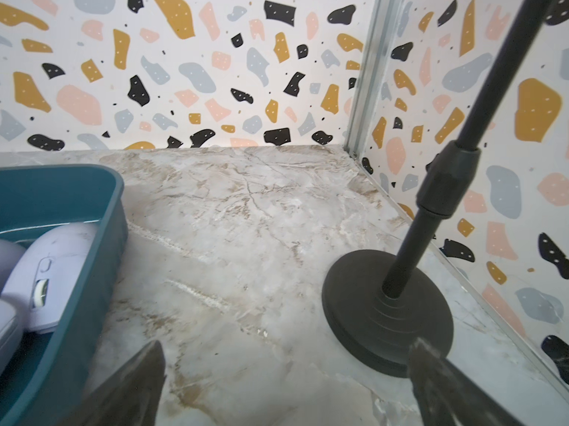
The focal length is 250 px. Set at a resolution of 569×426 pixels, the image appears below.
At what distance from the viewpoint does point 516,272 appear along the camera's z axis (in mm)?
280

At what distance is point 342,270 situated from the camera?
0.808ft

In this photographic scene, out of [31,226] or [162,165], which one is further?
[162,165]

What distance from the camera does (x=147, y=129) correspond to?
0.45 metres

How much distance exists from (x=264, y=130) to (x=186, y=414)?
0.44 m

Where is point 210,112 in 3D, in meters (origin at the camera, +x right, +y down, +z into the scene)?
(-0.136, -0.173, 0.462)

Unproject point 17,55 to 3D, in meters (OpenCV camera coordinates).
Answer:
(-0.380, -0.210, 0.357)

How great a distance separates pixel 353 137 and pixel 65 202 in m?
0.49

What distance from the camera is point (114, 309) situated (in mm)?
210

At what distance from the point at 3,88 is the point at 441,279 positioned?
64.3cm

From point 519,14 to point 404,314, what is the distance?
19.0 cm

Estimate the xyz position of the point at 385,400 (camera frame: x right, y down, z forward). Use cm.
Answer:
(7.2, 12.5, 17.6)

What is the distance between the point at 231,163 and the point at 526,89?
38.1 cm

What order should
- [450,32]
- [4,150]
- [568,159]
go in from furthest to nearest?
[4,150] > [450,32] > [568,159]

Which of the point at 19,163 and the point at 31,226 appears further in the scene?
the point at 19,163

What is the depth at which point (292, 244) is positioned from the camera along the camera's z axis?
0.941 feet

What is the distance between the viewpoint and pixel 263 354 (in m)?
0.19

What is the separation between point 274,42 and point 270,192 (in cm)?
25.2

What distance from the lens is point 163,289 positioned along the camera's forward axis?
0.23 meters

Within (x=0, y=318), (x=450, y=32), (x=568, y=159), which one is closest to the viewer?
(x=0, y=318)

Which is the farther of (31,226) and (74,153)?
(74,153)

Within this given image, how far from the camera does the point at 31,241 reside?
25.0cm

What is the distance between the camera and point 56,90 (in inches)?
15.35
